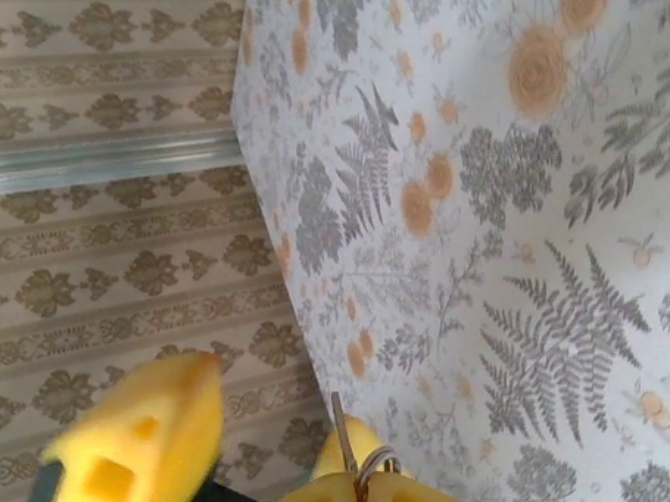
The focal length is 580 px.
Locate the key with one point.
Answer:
(346, 445)

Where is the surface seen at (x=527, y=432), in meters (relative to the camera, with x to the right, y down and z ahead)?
(0.116, 0.109, 0.335)

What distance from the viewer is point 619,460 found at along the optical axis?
0.271 m

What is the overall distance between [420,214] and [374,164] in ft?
0.242

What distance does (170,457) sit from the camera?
11.6 cm

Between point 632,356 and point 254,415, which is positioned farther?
point 254,415

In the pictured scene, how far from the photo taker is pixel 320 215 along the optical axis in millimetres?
595

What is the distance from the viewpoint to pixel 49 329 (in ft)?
2.415

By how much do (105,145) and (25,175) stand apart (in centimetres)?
11.3

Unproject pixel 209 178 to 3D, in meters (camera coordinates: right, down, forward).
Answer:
(-0.191, -0.109, 0.898)

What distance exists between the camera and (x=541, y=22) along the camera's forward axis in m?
0.275

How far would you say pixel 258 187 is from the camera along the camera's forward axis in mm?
792

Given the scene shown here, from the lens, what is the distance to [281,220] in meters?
0.718

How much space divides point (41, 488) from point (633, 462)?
257 millimetres

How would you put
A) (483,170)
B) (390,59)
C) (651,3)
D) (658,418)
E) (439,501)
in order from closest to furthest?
(439,501) < (651,3) < (658,418) < (483,170) < (390,59)

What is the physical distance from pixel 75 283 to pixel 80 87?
251 millimetres

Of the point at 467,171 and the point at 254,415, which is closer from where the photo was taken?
the point at 467,171

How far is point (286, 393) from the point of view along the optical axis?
0.773m
